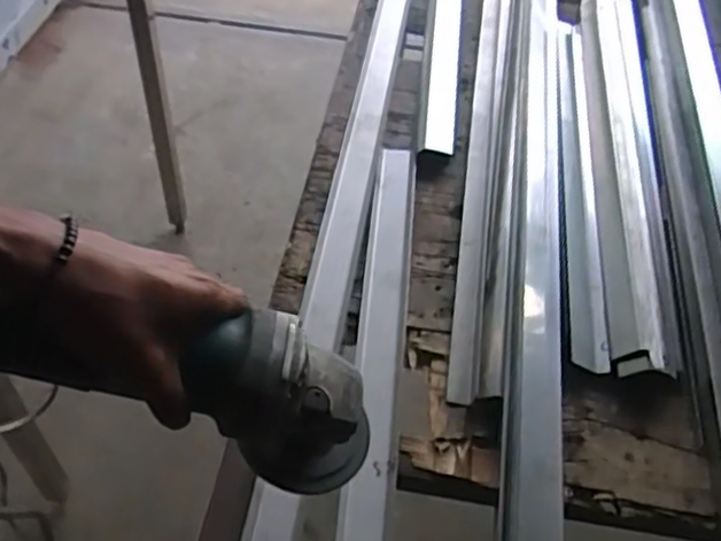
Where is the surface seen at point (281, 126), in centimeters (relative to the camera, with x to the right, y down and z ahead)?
(-21.6, -39.4, 199.3)

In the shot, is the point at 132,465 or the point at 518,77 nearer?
the point at 518,77

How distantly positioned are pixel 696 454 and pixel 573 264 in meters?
0.203

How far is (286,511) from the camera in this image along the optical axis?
556 mm

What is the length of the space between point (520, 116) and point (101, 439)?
1020 millimetres

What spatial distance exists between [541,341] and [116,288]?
1.369 ft

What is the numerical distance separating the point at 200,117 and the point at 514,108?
4.500 ft

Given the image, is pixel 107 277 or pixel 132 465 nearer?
pixel 107 277

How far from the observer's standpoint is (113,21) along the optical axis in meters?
2.484

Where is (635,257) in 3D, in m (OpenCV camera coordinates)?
(0.263, -0.012, 0.708)

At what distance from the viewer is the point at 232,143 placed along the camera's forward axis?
199.0 centimetres

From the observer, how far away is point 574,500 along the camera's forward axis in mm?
581

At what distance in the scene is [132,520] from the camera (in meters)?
1.362

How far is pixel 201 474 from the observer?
1409 mm

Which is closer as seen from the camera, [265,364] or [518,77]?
[265,364]

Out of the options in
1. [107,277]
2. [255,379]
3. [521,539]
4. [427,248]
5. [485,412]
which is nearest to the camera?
[107,277]

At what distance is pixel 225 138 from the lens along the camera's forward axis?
200.6 centimetres

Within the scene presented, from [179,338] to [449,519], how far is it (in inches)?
43.74

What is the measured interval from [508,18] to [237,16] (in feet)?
5.336

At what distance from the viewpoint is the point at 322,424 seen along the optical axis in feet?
1.479

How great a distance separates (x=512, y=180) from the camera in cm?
80.5

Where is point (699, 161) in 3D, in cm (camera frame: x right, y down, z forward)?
(38.1, -12.3, 83.4)

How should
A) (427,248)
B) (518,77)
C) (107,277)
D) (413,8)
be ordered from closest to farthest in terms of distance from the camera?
(107,277)
(427,248)
(518,77)
(413,8)
